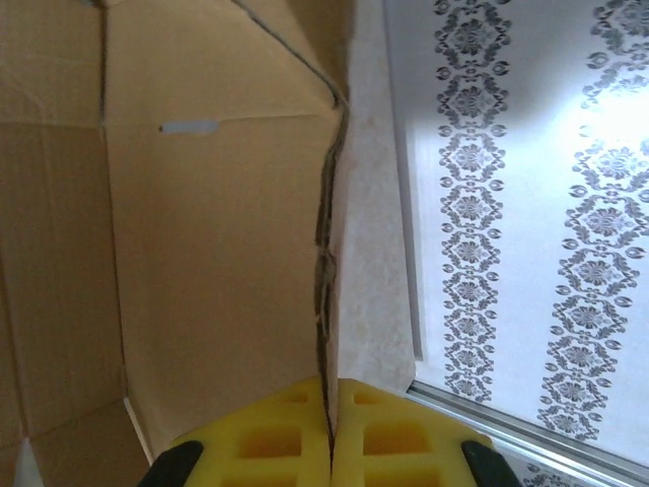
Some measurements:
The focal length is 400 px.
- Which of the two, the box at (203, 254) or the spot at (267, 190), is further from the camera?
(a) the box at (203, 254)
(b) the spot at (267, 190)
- a
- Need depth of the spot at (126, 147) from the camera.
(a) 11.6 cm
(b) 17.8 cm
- b
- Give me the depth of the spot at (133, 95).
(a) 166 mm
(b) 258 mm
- a
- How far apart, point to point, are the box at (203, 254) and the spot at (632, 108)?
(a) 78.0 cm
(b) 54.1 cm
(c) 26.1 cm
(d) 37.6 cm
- d
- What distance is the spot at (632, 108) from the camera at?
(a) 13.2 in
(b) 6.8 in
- a
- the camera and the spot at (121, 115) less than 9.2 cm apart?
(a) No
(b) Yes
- a
